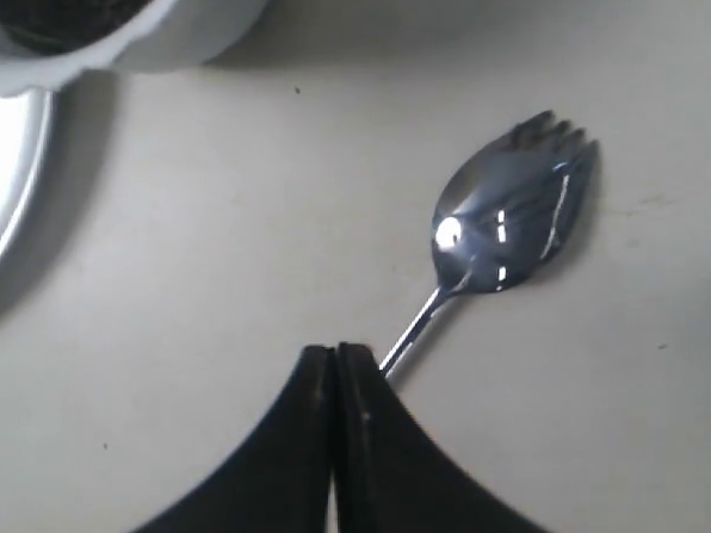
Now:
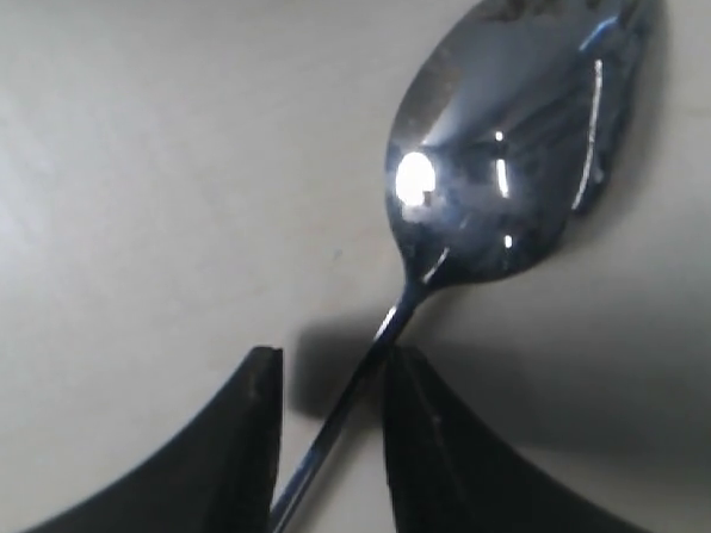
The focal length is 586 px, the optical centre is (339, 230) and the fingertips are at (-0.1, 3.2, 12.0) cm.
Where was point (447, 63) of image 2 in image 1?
[474, 170]
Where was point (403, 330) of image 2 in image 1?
[431, 318]
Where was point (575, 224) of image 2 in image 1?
[541, 267]
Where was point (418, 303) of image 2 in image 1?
[442, 302]
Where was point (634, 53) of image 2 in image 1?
[579, 178]
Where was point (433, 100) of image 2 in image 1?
[463, 190]
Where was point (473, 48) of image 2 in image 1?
[491, 164]
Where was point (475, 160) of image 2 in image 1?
[485, 224]
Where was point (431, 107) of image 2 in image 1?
[462, 193]
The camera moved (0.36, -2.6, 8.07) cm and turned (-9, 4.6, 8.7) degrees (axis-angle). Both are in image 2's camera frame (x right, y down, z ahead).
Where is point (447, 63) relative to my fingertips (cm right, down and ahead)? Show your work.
In image 1: (474, 170)
Lens distortion: small
Without the rotation = (474, 170) rotated by (9, -4.6, -8.7) degrees = (411, 60)
Shift in x = 411 - 447 = -36 px
Pixels from centre = 411 - 339 = 72 px
Depth = (focal length * move right - pixels from centre * move ahead) / shift = (586 * 0.36 - 72 * 8.07) / (-36) = (210.96 - 581.04) / (-36) = -370.08 / (-36) = 10.3 cm
Right of the camera = (x - centre x) * depth / focal length = (447 - 339) * 10.3 / 586 = 1.9 cm
Down from the camera = (y - centre y) * depth / focal length = (63 - 230) * 10.3 / 586 = -2.9 cm
Offset = (right, down, depth) - fingertips = (1.9, -2.9, 10.3) - (-0.1, 3.2, 12.0) = (2.0, -6.1, -1.7) cm
Between the fingers? no
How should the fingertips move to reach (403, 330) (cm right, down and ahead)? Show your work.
In image 1: (431, 318)
Lens distortion: small
Without the rotation = (431, 318) rotated by (9, -4.6, -8.7) degrees = (388, 214)
Shift in y = 214 - 330 = -116 px
Pixels from centre = 214 - 230 = -16 px
Depth = (focal length * move down - pixels from centre * move ahead) / shift = (586 * (-2.6) - (-16) * 8.07) / (-116) = (-1523.6 - (-129.12)) / (-116) = -1394.48 / (-116) = 12.0 cm
Right of the camera = (x - centre x) * depth / focal length = (403 - 339) * 12.0 / 586 = 1.3 cm
Down from the camera = (y - centre y) * depth / focal length = (330 - 230) * 12.0 / 586 = 2.0 cm
Offset = (right, down, depth) - fingertips = (1.3, 2.0, 12.0) - (-0.1, 3.2, 12.0) = (1.4, -1.2, 0.0) cm
Between the fingers? maybe
